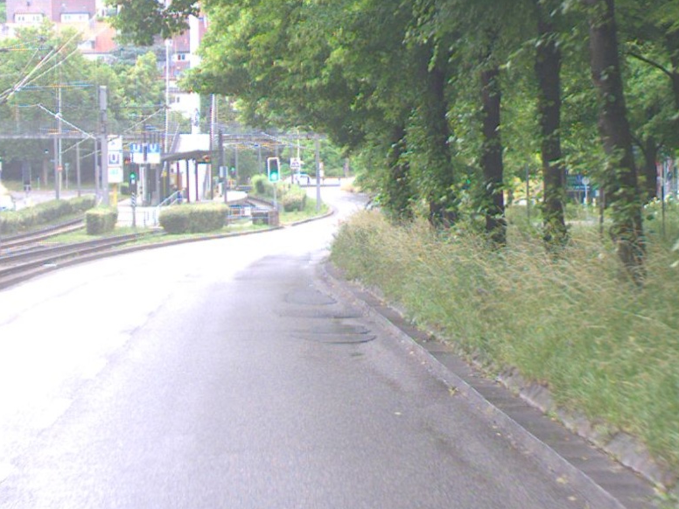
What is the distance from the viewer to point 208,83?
64226mm

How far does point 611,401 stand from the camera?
1810 cm

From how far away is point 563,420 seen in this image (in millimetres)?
19645

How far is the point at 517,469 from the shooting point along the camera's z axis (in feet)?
57.0

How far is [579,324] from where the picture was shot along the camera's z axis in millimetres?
21828

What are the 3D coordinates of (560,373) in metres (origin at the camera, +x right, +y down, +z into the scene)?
(1.62, 0.87, 22.03)

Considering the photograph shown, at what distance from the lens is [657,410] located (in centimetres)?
1698

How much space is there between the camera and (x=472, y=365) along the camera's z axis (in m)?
26.5

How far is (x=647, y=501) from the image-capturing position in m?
14.4

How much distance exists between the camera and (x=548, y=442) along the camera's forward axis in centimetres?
1915
